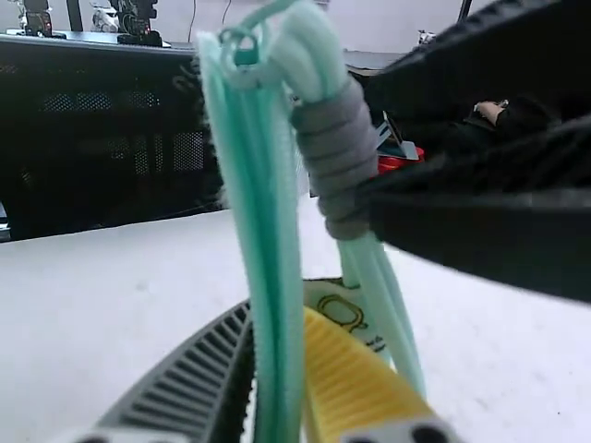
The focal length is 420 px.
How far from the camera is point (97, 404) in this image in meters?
0.284

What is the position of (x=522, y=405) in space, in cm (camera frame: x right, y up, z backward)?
(16.9, -13.6, -31.1)

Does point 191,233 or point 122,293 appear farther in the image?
point 191,233

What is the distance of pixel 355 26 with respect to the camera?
2228 mm

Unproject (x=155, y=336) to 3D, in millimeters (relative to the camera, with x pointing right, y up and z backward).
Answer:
(-114, -93, -343)

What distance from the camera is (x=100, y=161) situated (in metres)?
0.547

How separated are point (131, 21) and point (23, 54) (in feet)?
2.297

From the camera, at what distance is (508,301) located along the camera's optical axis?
1.389 feet

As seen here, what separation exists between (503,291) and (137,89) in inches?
18.04

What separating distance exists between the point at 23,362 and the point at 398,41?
2481 mm

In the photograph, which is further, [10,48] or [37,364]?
[10,48]

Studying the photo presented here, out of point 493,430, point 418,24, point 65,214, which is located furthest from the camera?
point 418,24

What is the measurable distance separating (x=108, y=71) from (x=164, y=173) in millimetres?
179

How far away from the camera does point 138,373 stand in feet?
1.018

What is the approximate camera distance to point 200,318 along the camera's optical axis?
36.5 centimetres

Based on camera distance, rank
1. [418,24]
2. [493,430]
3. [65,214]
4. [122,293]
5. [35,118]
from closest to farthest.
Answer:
[493,430] < [122,293] < [35,118] < [65,214] < [418,24]

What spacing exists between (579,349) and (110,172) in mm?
567

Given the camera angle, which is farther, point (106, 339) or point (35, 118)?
point (35, 118)

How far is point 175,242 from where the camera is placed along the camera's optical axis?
1.544 ft

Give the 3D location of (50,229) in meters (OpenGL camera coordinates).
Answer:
(-0.350, -0.009, -0.599)

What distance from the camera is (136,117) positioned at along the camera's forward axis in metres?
0.512

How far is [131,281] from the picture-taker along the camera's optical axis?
40.4 centimetres

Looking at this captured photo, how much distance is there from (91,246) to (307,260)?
0.762ft
